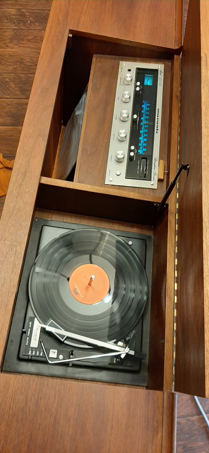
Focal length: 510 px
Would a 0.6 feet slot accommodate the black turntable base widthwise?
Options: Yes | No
No

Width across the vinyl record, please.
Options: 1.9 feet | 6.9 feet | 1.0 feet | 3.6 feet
1.0 feet

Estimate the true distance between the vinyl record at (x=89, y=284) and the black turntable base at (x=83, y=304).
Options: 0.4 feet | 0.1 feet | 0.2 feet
0.2 feet

